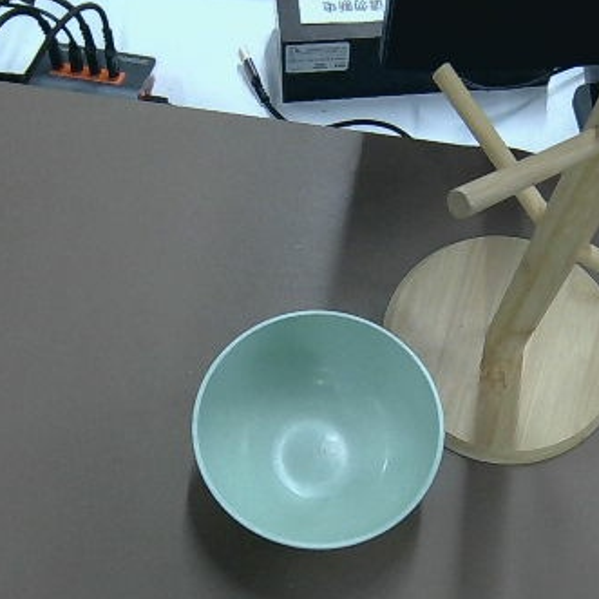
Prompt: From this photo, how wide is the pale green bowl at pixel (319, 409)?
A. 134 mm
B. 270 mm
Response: A.

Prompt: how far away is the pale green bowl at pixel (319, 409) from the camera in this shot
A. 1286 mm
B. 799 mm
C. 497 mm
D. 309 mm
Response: C.

